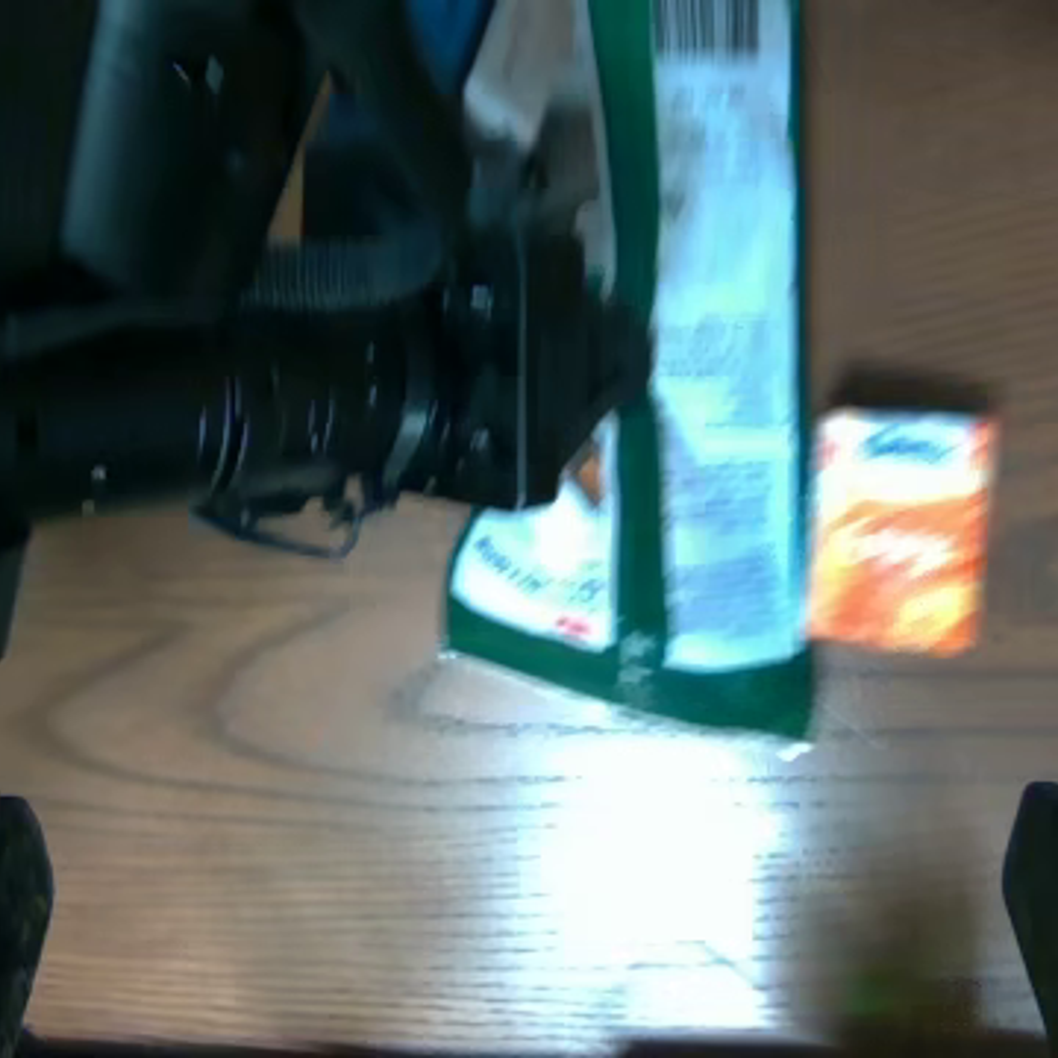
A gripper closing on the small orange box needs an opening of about five centimetres.
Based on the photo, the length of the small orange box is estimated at eight centimetres.
